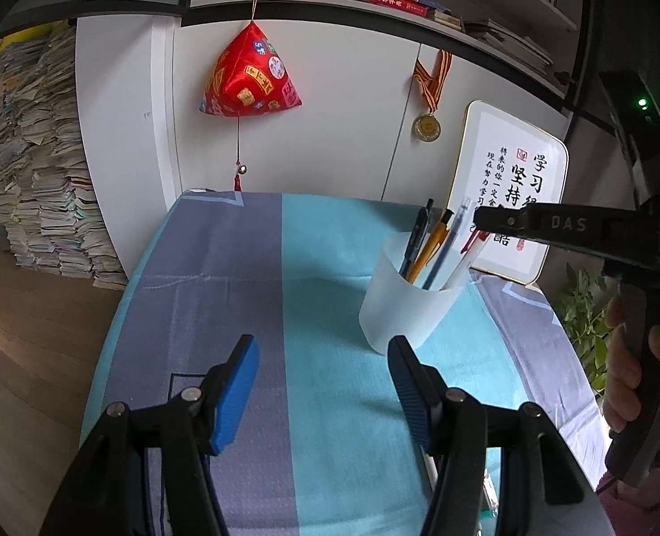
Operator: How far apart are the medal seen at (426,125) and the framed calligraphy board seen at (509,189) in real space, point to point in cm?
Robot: 31.0 cm.
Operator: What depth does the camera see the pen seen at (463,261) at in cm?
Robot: 19.8 cm.
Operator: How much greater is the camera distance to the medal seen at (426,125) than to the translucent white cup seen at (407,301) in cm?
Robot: 34.8 cm.
